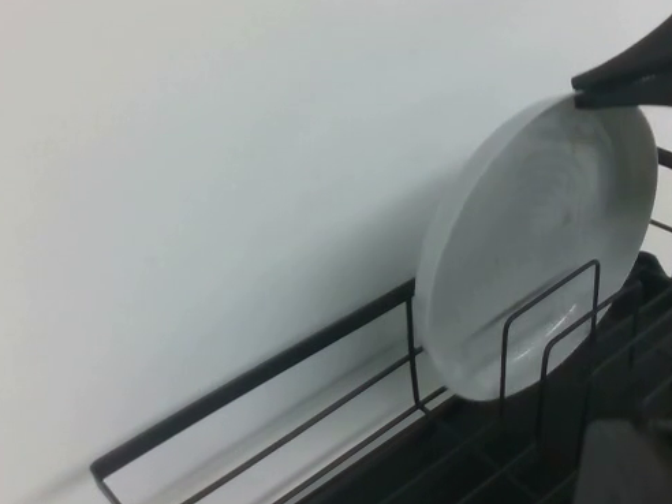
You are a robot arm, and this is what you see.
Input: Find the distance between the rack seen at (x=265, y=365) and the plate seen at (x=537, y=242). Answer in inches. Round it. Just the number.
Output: 7
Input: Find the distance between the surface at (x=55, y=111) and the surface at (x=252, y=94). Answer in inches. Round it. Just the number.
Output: 4
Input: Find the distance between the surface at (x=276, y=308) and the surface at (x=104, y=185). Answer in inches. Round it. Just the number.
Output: 6
